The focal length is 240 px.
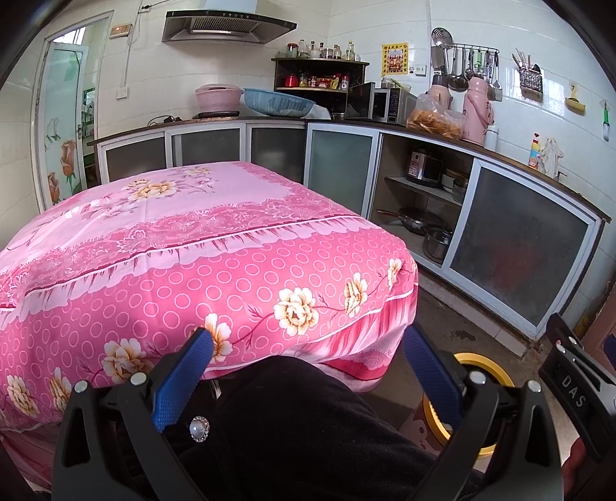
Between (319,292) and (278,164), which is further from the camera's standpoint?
(278,164)

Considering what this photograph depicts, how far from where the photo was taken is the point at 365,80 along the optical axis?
153.2cm

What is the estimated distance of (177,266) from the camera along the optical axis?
8.38 inches

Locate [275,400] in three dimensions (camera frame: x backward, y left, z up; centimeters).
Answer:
(-18.0, 2.8, -12.1)

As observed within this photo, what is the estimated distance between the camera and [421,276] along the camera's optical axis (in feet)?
3.683

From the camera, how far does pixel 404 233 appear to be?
1.345 m

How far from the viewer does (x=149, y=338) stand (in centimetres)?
15.2

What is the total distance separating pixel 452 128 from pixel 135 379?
1.216 meters

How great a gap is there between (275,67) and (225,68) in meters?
0.459

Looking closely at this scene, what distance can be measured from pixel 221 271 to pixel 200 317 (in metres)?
0.054

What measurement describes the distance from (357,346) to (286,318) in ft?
0.559

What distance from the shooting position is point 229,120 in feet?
3.843

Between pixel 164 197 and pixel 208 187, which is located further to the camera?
pixel 208 187

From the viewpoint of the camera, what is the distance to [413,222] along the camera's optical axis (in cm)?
134.9

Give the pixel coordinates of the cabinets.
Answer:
(520, 247)

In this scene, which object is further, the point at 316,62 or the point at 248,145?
the point at 316,62

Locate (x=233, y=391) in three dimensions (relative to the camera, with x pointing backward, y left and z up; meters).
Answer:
(-0.195, 0.071, -0.124)

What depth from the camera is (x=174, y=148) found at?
107.9 centimetres
